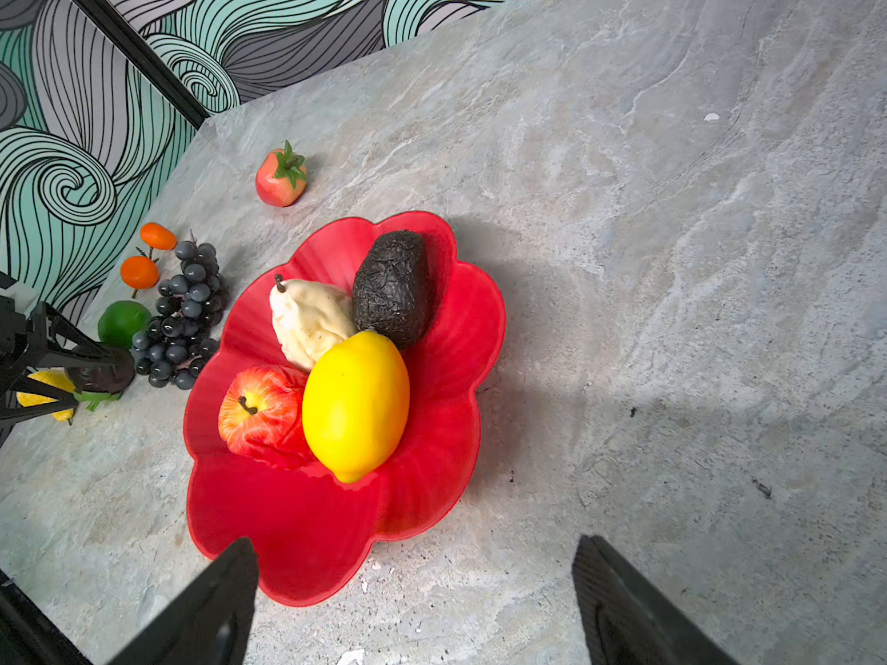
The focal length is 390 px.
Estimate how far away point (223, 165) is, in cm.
62.7
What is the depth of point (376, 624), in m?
0.223
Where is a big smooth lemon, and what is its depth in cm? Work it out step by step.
Pixel: (358, 381)
Opposite edges: (311, 449), (402, 360)
Size in pixels = sqrt((402 - 311)^2 + (449 - 360)^2) = 127 px
True size: about 7.5 cm
Distance from the camera = focal length * true size / size in pixels = 390 * 7.5 / 127 = 23.0 cm
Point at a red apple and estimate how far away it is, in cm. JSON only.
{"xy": [263, 401], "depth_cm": 25.3}
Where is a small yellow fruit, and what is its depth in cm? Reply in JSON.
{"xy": [50, 379], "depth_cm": 41.3}
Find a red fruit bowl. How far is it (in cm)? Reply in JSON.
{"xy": [312, 522], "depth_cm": 24.9}
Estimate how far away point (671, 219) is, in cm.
25.8
